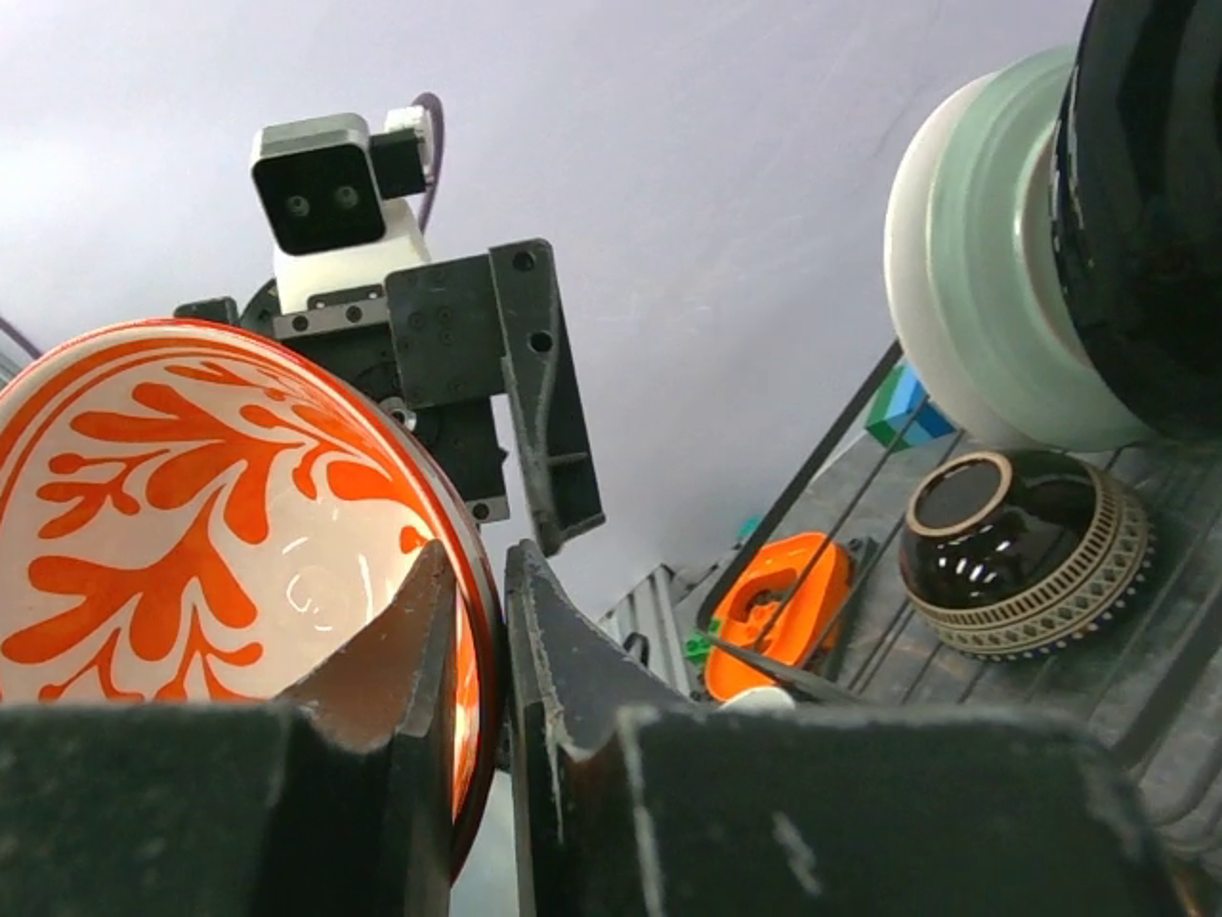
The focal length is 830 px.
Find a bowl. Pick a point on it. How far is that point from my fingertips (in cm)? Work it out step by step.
Where the fingertips would meet: at (483, 554), depth ≈ 15.0 cm
Bowl: at (1028, 535), depth ≈ 36.7 cm
Forward = object depth - fingertip depth = 36.7 - 15.0 = 21.7 cm
Right of the fingertips ≈ 24.2 cm
Down from the fingertips ≈ 1.7 cm
Straight-line distance = sqrt(forward^2 + right^2 + down^2) = sqrt(21.7^2 + 24.2^2 + 1.7^2) = 32.5 cm
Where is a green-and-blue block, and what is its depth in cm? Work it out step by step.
Pixel: (898, 396)
Edge pixels: (880, 387), (921, 443)
Size in pixels = sqrt((921 - 880)^2 + (443 - 387)^2) = 69 px
Physical size ≈ 5.3 cm
Depth = focal length * physical size / size in pixels = 830 * 5.3 / 69 = 63.8 cm
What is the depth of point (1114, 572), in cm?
35.3
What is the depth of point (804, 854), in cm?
3.1
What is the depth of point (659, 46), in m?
0.667
